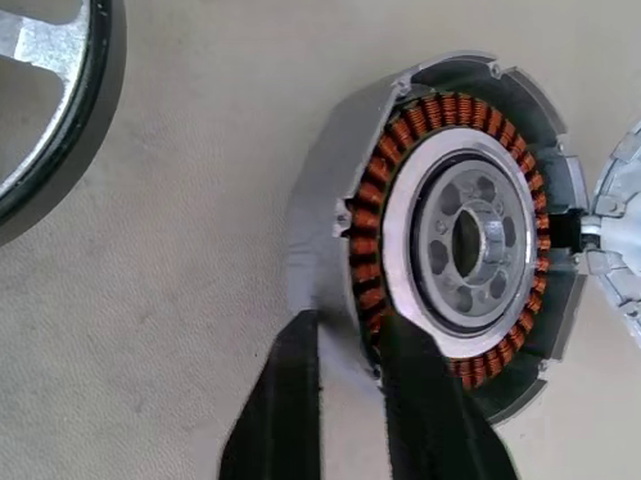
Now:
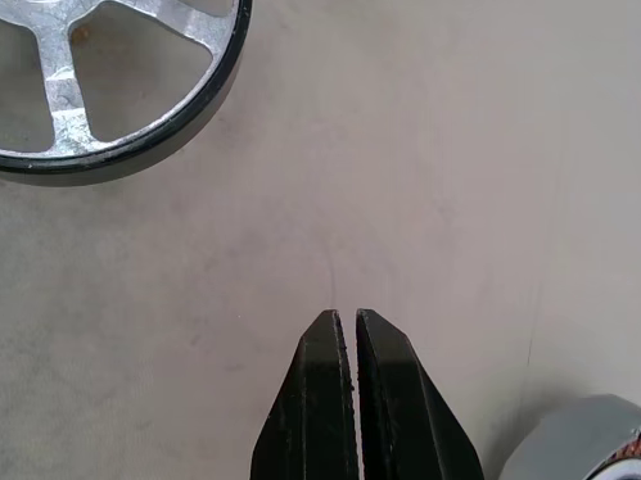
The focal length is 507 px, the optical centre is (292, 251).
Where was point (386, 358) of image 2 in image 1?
on the gripper
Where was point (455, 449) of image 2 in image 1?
on the gripper
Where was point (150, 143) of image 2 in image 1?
moved
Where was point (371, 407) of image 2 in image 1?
on the gripper
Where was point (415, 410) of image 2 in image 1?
on the gripper
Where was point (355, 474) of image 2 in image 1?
on the gripper
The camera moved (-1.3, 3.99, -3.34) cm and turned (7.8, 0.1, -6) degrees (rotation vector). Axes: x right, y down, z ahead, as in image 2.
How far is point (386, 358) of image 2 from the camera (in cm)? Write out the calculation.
In image 1: it moves with the camera, so can't triangulate
Depth ≈ 7.8 cm
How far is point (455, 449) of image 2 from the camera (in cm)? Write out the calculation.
In image 1: it moves with the camera, so can't triangulate
Depth ≈ 6.7 cm
